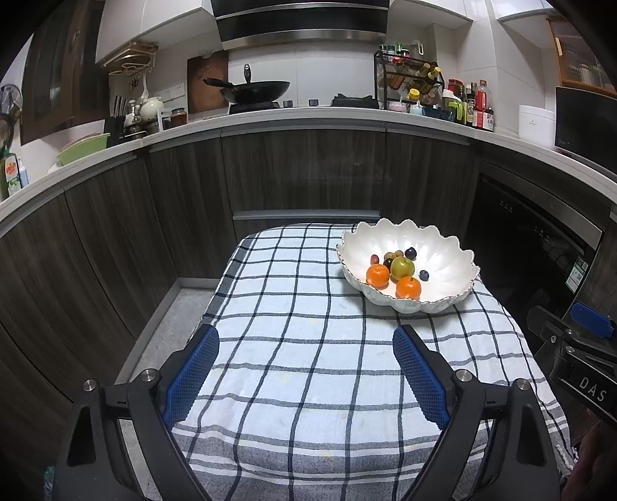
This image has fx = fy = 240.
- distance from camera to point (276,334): 35.2 cm.
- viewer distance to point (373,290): 33.7 cm.
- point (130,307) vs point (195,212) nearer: Point (130,307).
